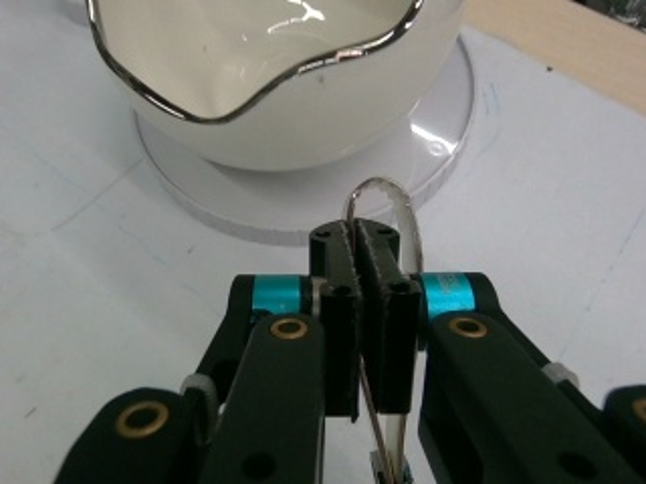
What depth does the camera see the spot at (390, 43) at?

Looks like 11.8 cm.

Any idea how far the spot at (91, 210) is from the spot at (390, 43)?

15.6 cm

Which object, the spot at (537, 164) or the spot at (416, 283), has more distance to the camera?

The spot at (537, 164) is further.

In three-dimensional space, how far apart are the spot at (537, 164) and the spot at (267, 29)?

Just about 14.4 cm.

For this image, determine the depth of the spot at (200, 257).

I'd estimate 19.1 cm.

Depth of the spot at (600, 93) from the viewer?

Around 22.6 cm.

